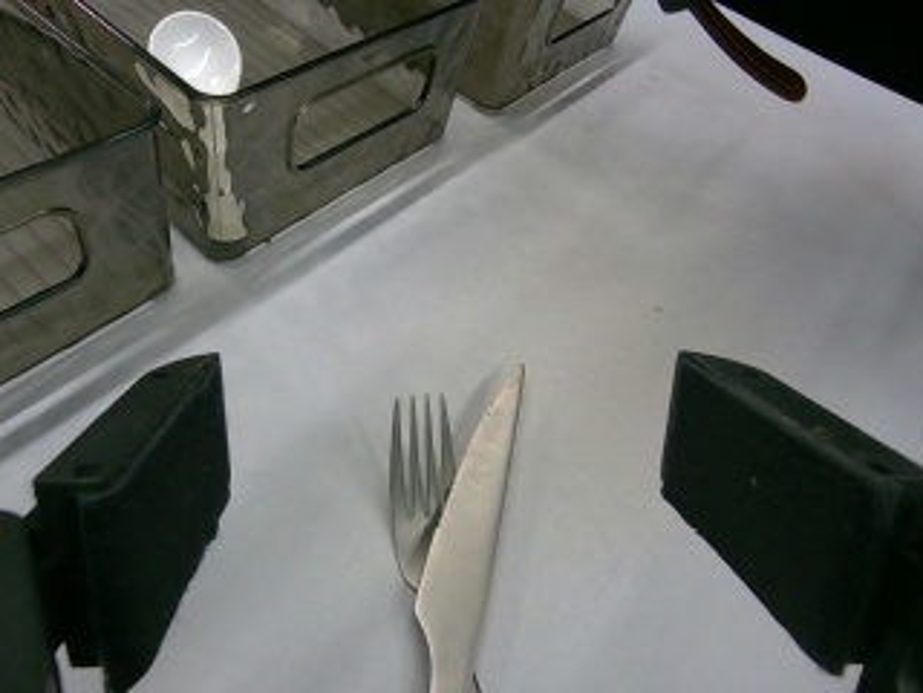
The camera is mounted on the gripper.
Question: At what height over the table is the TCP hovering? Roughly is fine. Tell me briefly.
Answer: To bring its tips level with the table, the hand must descend 10 cm.

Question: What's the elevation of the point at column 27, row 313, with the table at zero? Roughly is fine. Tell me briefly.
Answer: Relative to the table, the height of the point at column 27, row 313 is 3 cm.

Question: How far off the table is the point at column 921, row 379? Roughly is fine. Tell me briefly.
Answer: The point at column 921, row 379 is 0 cm above the table.

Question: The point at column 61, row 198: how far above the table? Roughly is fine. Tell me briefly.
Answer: Relative to the table, the height of the point at column 61, row 198 is 6 cm.

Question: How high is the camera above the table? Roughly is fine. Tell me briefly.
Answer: The lens's height over the table is 20 cm.

